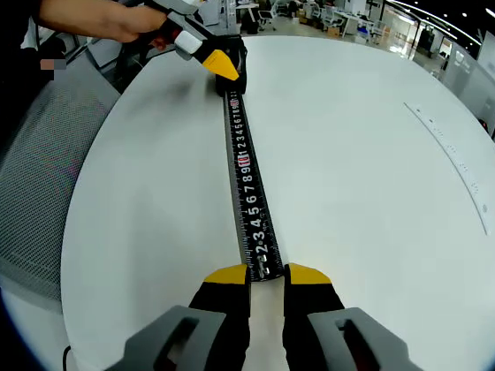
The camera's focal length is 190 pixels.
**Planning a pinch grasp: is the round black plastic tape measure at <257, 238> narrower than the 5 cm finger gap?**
yes

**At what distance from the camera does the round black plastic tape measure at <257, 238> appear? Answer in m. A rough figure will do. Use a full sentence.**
The z-distance from the camera to the round black plastic tape measure at <257, 238> is 0.12 m.

